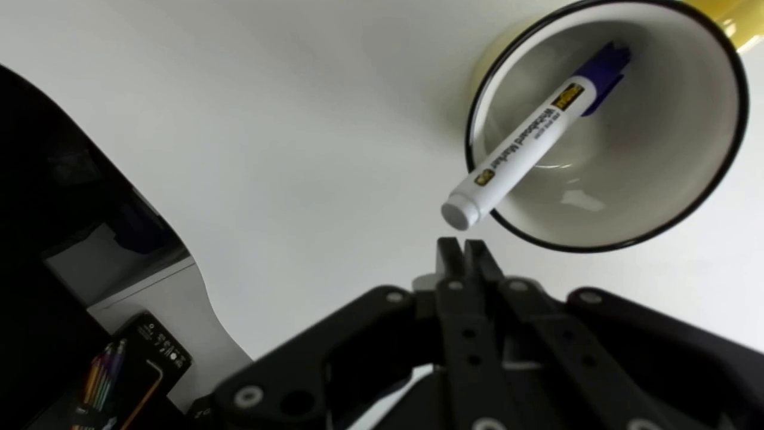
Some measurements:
Input: Ignore everything else; how wide is the whiteboard marker? Answer in a sentence.
Output: From the image, the width of the whiteboard marker is estimated at 1.4 centimetres.
Input: How far from the camera would you say the black package is? Answer in a sentence.
Output: The black package has a depth from the camera of 53.8 centimetres.
Input: depth from camera for the whiteboard marker
Answer in a sentence.
Output: Looking through the camera, the whiteboard marker is about 16.0 centimetres away.
